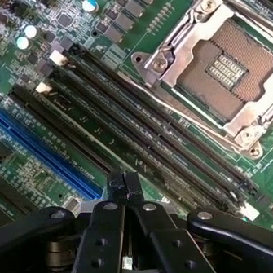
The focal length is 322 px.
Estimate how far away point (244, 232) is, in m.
0.09
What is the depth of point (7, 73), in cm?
21.9
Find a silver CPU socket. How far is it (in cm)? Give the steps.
Pixel: (230, 68)
Edge pixels: (193, 114), (261, 16)
Size in pixels = sqrt((261 - 193)**2 + (114 - 16)**2) = 119 px
True size ~ 7.1 cm
Distance from the camera = focal length * true size / size in pixels = 322 * 7.1 / 119 = 19.2 cm
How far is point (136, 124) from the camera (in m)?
0.21
